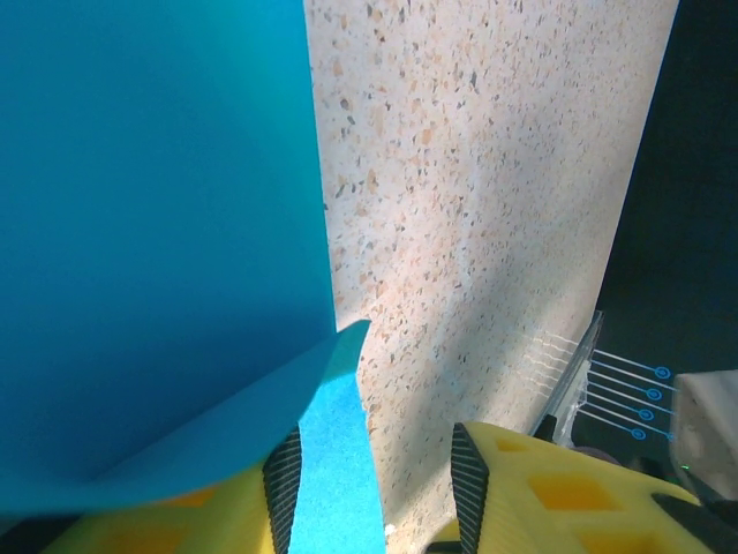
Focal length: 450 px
Distance from the claw tips to the paper at (151, 231) is estimated at 60 mm.
